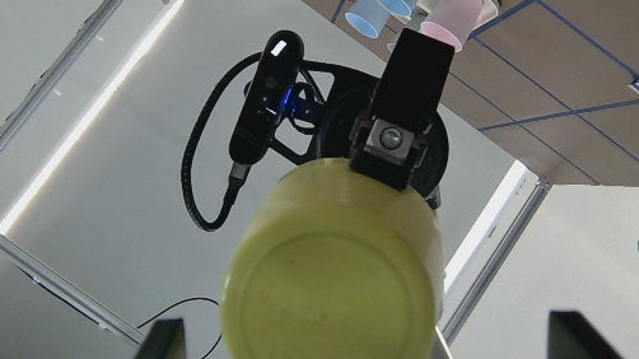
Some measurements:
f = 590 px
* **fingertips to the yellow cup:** 20 millimetres
